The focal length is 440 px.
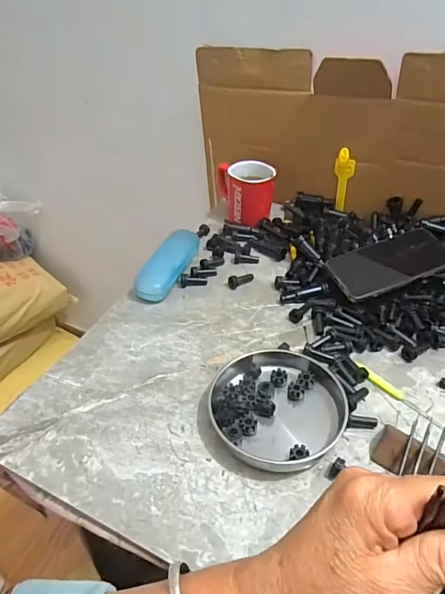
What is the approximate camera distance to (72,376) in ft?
1.677

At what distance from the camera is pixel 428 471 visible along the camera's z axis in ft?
1.344

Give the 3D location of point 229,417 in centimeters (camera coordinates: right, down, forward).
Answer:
(0.7, 12.5, 46.0)

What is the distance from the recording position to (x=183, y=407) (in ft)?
1.591

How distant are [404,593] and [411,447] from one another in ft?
0.823

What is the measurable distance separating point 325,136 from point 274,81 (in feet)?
0.399

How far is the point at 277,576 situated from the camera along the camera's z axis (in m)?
0.212

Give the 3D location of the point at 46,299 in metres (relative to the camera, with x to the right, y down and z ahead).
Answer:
(-0.479, 0.006, 1.202)

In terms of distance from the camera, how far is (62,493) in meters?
0.409

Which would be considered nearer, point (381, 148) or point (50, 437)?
point (50, 437)

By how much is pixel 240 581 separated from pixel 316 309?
39.9 centimetres

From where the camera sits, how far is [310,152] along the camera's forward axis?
74.8 centimetres

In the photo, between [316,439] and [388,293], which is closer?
[316,439]

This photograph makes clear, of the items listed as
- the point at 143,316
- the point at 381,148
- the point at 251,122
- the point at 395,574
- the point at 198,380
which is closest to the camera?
the point at 395,574

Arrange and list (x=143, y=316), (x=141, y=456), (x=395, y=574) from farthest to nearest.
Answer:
(x=143, y=316), (x=141, y=456), (x=395, y=574)

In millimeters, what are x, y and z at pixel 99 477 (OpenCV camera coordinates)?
(-118, 172, 423)

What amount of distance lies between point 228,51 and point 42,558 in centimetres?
118.5

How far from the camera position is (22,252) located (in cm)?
124.5

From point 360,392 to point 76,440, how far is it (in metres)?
0.308

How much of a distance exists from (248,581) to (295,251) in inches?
20.94

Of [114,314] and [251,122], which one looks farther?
[251,122]

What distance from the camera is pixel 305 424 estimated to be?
1.574 feet

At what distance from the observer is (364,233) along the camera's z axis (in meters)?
0.682
